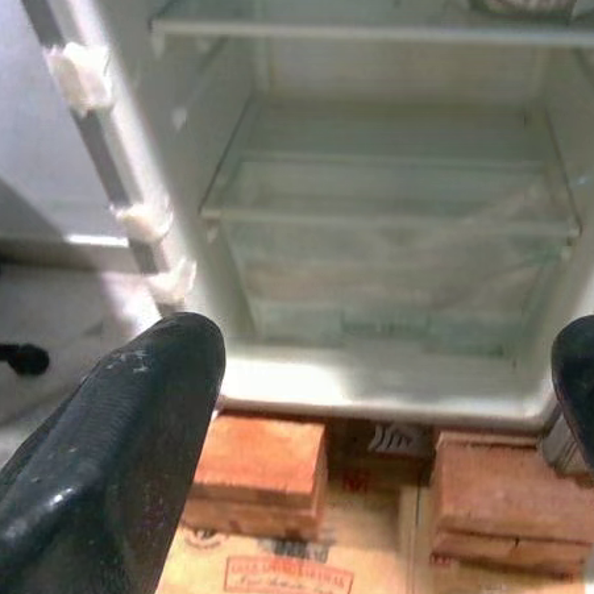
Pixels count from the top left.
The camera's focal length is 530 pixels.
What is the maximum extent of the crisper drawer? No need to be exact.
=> 34 centimetres
